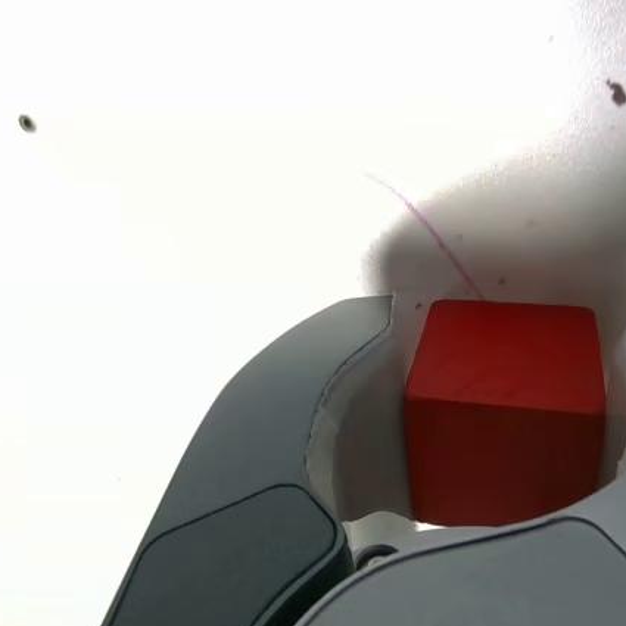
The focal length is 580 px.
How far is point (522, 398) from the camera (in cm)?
10.8
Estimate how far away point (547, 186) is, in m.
0.125
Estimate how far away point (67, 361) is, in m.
0.194
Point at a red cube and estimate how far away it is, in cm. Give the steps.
Location: (507, 398)
Edges: (405, 413), (604, 413)
Apparent size = 604 - 405 = 199 px
Actual size ≈ 3.7 cm
Depth = focal length · actual size / apparent size = 580 · 3.7 / 199 = 10.8 cm
